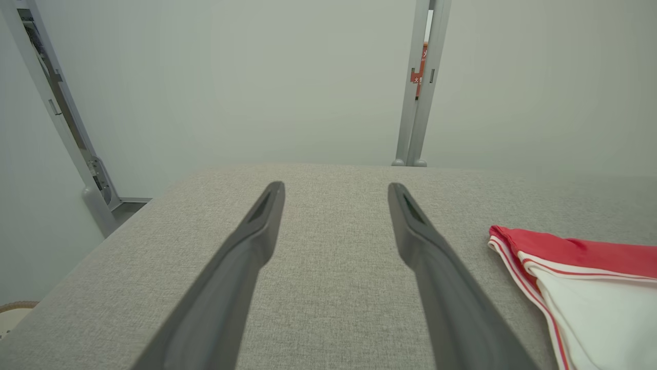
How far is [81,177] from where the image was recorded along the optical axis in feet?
1.97

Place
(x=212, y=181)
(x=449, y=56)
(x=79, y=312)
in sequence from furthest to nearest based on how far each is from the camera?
(x=449, y=56)
(x=212, y=181)
(x=79, y=312)

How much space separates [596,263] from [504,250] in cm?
9.2

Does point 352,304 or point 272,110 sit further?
point 272,110

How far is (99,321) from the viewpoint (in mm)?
201

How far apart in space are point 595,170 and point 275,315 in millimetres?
1047

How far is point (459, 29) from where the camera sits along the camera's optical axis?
59.8cm

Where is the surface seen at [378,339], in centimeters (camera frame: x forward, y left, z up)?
(18.8, -3.7, -12.5)

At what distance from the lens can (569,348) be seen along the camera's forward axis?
0.17 metres

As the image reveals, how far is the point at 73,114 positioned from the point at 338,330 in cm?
102.0

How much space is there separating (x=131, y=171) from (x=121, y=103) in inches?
9.40

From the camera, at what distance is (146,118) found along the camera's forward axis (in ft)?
2.42

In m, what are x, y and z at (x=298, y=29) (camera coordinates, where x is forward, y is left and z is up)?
(0.613, 0.076, 0.365)

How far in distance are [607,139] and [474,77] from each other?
1.596 feet

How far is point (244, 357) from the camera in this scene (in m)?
0.18

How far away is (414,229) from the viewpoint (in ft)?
0.26

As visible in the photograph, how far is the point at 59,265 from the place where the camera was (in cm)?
54.5

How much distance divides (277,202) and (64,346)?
247mm

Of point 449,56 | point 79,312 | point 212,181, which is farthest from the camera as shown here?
point 449,56

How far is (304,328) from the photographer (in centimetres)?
19.6

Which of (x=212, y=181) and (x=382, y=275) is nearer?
(x=382, y=275)

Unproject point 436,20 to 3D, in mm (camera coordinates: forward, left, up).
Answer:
(595, -259, 377)

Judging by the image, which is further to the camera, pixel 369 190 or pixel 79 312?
pixel 369 190
